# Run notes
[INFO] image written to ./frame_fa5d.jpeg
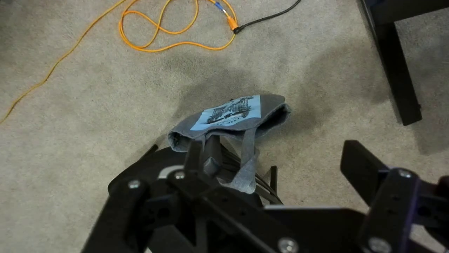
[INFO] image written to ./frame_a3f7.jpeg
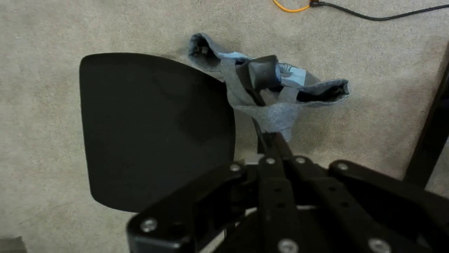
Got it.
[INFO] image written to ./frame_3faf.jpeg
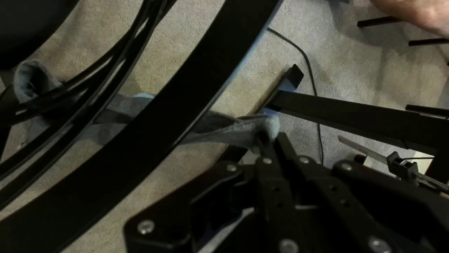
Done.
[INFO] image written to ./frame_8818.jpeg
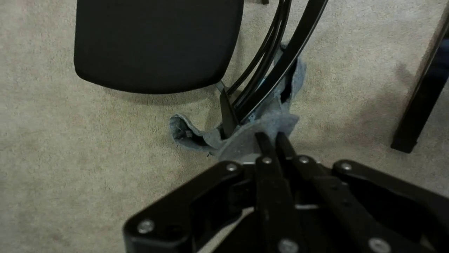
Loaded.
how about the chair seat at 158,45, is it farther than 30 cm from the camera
Yes

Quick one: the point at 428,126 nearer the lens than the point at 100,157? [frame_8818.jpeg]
Yes

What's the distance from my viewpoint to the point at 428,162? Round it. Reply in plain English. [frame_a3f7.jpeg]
From the lens, the point at 428,162 is about 98 cm away.

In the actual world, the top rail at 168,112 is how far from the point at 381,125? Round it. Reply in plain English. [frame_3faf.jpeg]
The distance of the top rail at 168,112 from the point at 381,125 is about 67 cm.

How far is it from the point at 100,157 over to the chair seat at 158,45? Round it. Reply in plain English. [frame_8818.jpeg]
The point at 100,157 and the chair seat at 158,45 are 82 cm apart.

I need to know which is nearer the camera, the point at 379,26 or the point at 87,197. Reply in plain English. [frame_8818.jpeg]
For the point at 379,26 versus the point at 87,197, closer to the camera is the point at 379,26.

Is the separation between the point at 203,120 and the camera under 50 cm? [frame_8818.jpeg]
No

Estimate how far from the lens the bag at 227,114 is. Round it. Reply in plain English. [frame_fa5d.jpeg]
The camera sees the bag at 227,114 at a depth of 77 cm.

